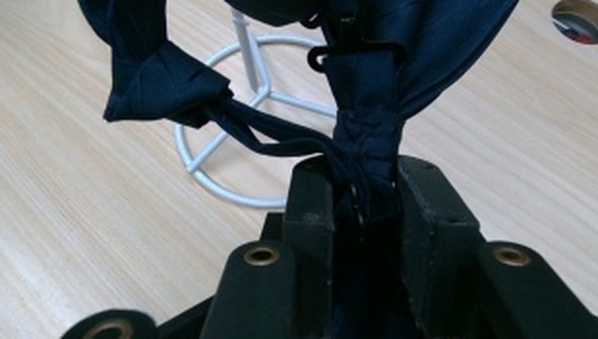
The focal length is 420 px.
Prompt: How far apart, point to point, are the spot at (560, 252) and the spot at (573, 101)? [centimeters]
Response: Approximately 11.5 centimeters.

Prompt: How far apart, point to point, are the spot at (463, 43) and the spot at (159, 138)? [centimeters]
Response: Approximately 24.5 centimeters.

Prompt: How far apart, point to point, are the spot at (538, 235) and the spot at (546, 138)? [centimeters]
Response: Approximately 7.1 centimeters.

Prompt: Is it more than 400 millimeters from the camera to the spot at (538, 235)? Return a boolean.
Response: False

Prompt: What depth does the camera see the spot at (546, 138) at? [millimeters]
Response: Approximately 280 millimeters.

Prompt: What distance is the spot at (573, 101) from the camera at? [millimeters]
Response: Approximately 290 millimeters.

